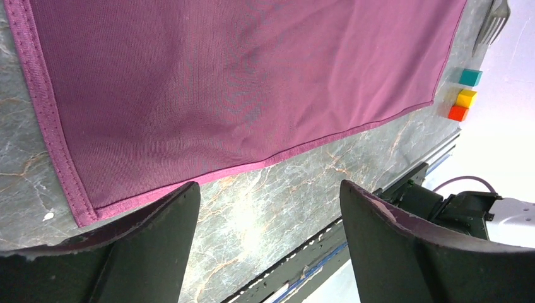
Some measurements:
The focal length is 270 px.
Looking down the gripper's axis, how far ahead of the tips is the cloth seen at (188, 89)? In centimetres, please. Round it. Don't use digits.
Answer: five centimetres
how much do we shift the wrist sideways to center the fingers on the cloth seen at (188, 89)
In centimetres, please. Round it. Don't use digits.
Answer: left five centimetres
